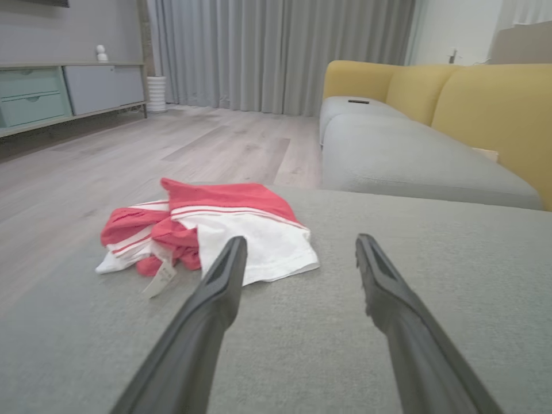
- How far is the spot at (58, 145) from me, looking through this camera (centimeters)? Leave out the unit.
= 200
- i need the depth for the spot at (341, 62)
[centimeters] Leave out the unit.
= 280
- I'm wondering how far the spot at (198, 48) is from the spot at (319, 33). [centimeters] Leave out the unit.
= 154
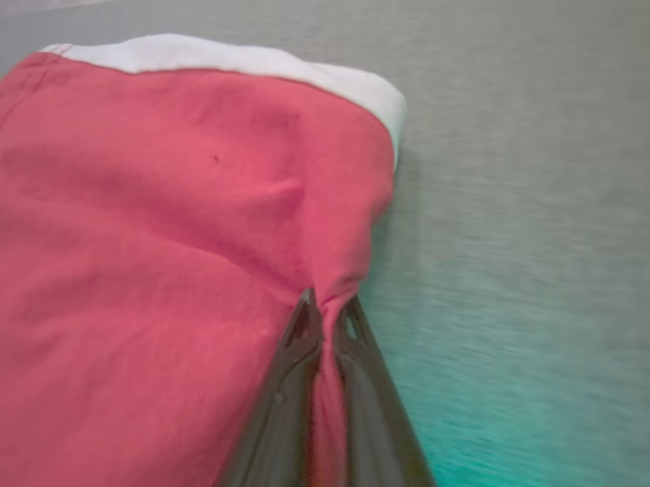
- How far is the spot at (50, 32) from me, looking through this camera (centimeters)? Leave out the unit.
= 24
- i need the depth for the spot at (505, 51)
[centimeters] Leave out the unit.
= 17
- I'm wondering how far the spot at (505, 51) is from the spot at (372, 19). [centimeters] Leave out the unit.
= 7
